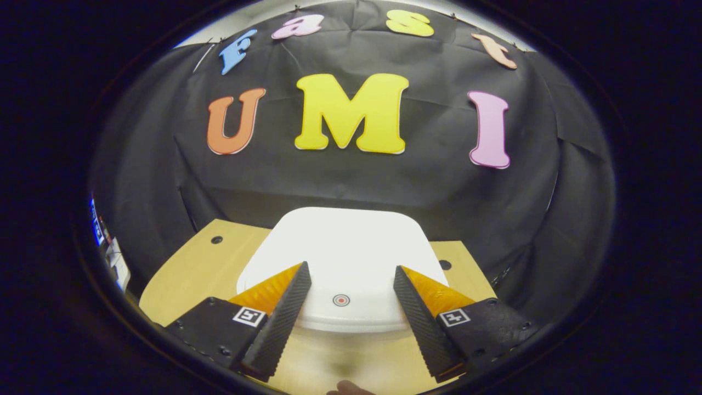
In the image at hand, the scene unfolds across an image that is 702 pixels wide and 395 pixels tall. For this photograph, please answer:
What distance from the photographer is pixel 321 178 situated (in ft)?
1.700

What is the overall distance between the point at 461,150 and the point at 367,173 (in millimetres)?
301

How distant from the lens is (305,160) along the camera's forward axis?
50.3cm

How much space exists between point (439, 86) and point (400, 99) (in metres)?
0.149

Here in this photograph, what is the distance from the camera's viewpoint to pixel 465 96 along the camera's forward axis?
0.356 m

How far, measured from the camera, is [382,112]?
16.81 inches

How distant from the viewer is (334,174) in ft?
1.679

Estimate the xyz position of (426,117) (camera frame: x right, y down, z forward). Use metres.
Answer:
(0.213, -0.281, 0.415)

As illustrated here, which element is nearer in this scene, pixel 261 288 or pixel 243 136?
pixel 261 288

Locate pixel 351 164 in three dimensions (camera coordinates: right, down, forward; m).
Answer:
(-0.003, -0.126, 0.496)

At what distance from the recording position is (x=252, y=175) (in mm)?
532

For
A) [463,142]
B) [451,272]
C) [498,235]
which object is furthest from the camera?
[498,235]

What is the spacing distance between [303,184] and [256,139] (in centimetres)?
24.7

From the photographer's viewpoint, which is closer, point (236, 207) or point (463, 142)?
point (463, 142)

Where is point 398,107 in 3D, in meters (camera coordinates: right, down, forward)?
(0.130, -0.307, 0.416)

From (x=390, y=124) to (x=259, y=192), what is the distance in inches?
19.60

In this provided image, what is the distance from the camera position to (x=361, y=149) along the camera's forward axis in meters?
0.476

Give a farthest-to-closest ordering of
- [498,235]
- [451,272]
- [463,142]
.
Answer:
[498,235] → [451,272] → [463,142]

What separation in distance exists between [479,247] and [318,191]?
68.0 centimetres

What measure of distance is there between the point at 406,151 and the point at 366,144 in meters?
0.117

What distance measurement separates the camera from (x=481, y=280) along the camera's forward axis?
0.397 metres

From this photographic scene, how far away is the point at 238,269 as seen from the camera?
41.1cm

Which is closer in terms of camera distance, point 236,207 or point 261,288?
point 261,288
